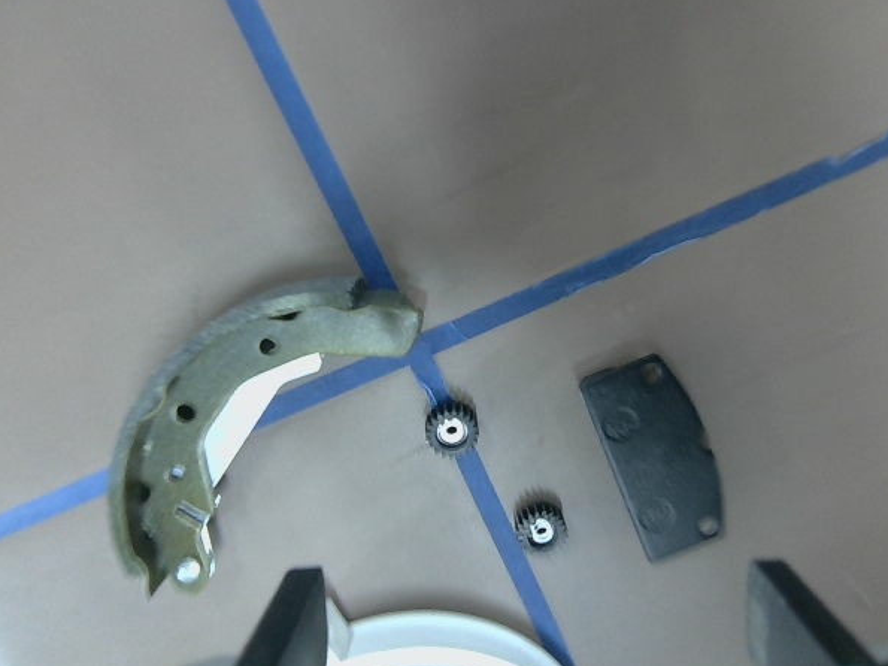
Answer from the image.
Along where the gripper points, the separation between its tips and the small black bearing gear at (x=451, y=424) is 13.0 cm.
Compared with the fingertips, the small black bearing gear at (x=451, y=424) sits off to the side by 2.3 cm left.
